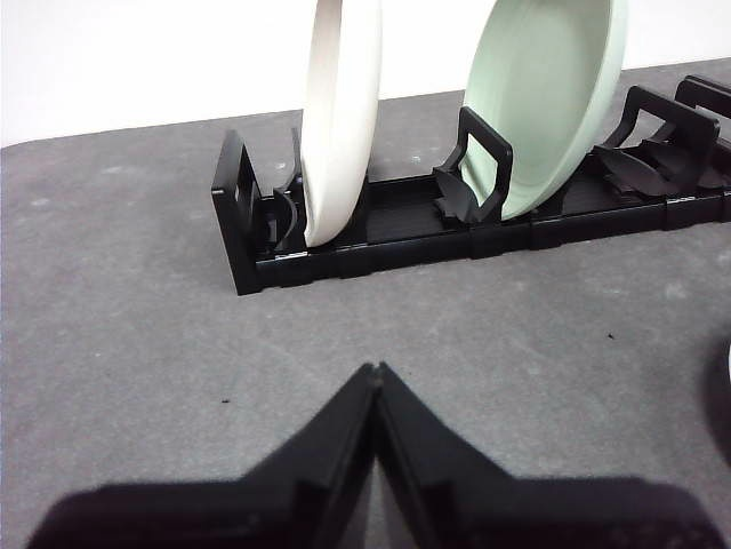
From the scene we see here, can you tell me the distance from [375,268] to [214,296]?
0.372ft

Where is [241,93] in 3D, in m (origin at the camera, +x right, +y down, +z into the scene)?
(-0.177, -0.244, 0.697)

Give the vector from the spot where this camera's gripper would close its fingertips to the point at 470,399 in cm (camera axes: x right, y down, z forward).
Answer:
(4.9, 3.5, 14.5)

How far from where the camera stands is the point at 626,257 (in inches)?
14.31

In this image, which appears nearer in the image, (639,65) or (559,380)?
(559,380)

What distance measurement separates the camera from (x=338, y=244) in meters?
0.356

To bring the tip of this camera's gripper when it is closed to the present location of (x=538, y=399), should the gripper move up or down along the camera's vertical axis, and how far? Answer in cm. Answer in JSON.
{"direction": "down", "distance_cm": 3.4}

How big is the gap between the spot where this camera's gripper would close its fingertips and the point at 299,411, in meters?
0.156

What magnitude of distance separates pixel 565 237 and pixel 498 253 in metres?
0.051

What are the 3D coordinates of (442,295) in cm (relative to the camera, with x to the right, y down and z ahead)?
(4.5, 1.3, 34.2)

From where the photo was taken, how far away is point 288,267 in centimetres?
35.4

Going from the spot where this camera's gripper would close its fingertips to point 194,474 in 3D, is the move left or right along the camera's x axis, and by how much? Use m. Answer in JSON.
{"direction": "left", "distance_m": 0.084}

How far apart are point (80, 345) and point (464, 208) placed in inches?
10.99

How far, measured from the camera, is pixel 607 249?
0.373 metres

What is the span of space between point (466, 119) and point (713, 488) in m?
0.302

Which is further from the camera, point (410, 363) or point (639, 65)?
point (639, 65)

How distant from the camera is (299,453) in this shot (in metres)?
0.086

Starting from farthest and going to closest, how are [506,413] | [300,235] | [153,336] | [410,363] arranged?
1. [300,235]
2. [153,336]
3. [410,363]
4. [506,413]

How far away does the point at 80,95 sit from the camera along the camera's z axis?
668 mm

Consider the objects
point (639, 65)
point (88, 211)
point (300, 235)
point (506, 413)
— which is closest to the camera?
point (506, 413)

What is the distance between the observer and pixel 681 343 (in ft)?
0.955

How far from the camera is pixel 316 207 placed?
322mm

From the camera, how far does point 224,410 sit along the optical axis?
273mm

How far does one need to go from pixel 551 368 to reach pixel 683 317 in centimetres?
9.5

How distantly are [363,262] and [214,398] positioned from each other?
137mm

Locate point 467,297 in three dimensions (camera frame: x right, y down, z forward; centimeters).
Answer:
(6.1, 1.5, 33.8)

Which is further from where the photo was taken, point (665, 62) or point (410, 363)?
point (665, 62)
